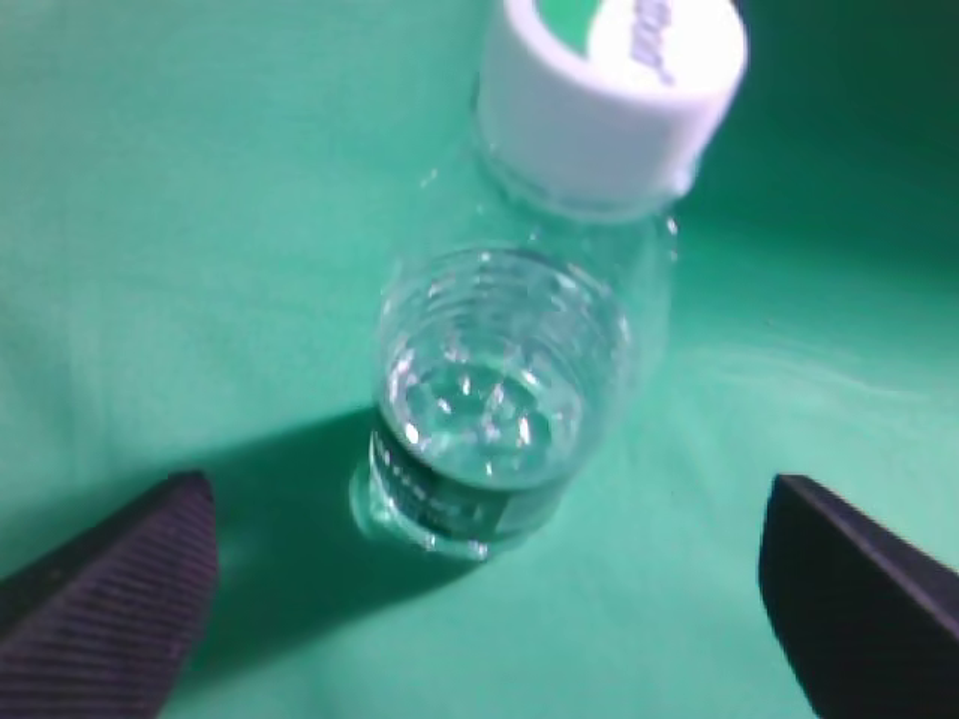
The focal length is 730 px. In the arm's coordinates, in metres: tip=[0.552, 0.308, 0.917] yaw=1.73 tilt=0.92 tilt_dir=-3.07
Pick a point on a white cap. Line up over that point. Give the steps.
White cap: pixel (613, 90)
Spot straight below the gripper: (445, 658)
Offset right in the image ≈ 0.006 m
Offset up in the image ≈ 0.036 m
Image right, in the arm's axes = (cos(yaw), sin(yaw)) = (cos(1.73), sin(1.73)) = (-0.159, 0.987)
Image up, in the arm's axes = (-sin(yaw), cos(yaw)) = (-0.987, -0.159)
Move = offset right * image right + offset up * image up = 0.006 * (-0.159, 0.987) + 0.036 * (-0.987, -0.159) = (-0.036, 0.000) m
Goal = tip + move = (0.552, 0.308) + (-0.036, 0.000) = (0.516, 0.308) m
Distance to move = sqrt((-0.036)^2 + 0.000^2) = 0.036 m
Lined up already (within 0.02 m)? 0.036 >= 0.02, so no
